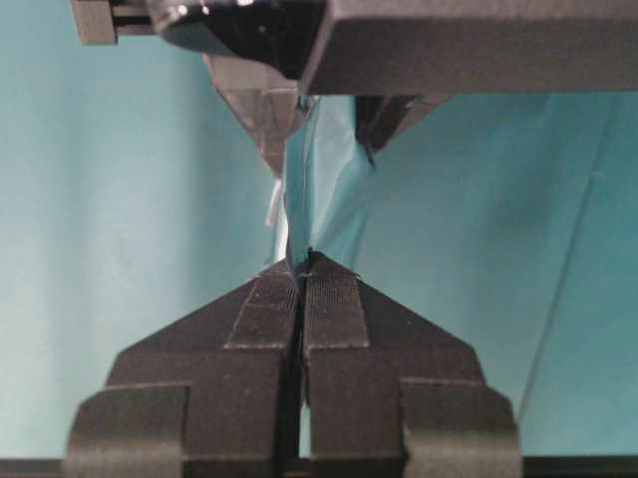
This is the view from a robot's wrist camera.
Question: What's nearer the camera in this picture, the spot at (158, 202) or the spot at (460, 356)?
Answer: spot at (460, 356)

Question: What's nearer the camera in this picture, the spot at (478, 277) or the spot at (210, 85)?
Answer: spot at (210, 85)

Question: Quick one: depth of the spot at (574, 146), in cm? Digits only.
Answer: 30.0

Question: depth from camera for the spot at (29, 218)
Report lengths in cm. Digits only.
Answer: 29.2

